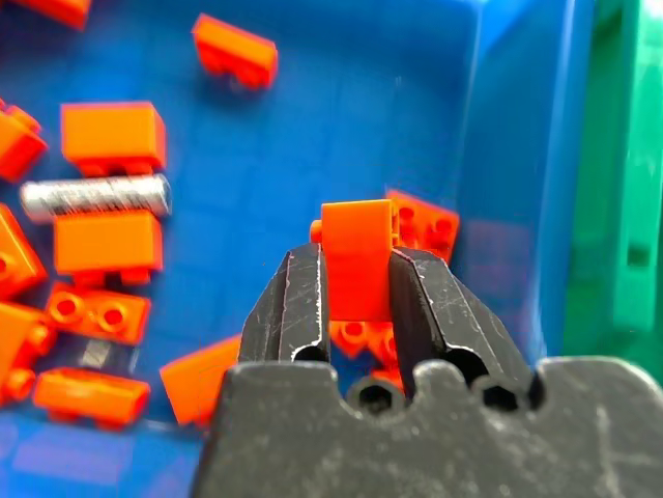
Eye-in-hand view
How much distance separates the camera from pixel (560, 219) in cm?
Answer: From the look of it, pixel (560, 219) is 12.4 cm from the camera.
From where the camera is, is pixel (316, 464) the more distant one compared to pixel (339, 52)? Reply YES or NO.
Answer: NO
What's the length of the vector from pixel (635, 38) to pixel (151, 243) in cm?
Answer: The distance from pixel (635, 38) to pixel (151, 243) is 17.0 cm.
